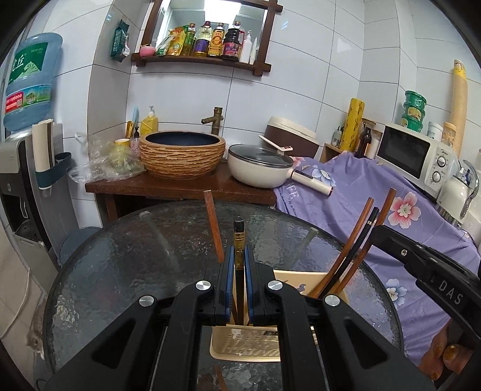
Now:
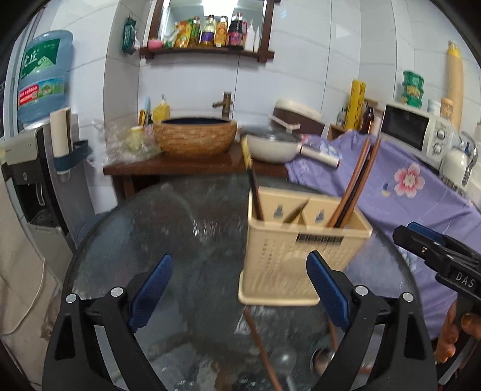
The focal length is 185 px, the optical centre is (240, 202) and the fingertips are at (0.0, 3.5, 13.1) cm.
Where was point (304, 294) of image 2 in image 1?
[274, 355]
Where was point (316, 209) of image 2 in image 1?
[296, 281]
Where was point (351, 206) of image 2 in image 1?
[342, 276]
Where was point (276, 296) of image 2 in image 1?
[245, 356]
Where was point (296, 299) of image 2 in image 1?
[266, 358]
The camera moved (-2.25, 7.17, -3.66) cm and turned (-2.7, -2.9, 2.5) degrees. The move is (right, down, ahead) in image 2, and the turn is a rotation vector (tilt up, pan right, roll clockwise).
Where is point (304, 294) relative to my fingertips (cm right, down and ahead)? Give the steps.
In image 1: (274, 355)
Lens distortion: too large to triangulate
Estimated depth ≈ 23.5 cm
Right of the camera ≈ 9.5 cm
Down from the camera ≈ 13.5 cm
Offset = (right, down, depth) - fingertips = (9.5, 13.5, 23.5) - (0.0, 3.5, 13.1) = (9.5, 10.0, 10.4) cm
Between the fingers? no
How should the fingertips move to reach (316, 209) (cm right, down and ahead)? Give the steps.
In image 1: (296, 281)
Lens distortion: too large to triangulate
Estimated depth ≈ 23.2 cm
Right of the camera ≈ 10.2 cm
Down from the camera ≈ 1.0 cm
Offset = (right, down, depth) - fingertips = (10.2, 1.0, 23.2) - (0.0, 3.5, 13.1) = (10.2, -2.5, 10.1) cm
Between the fingers? no
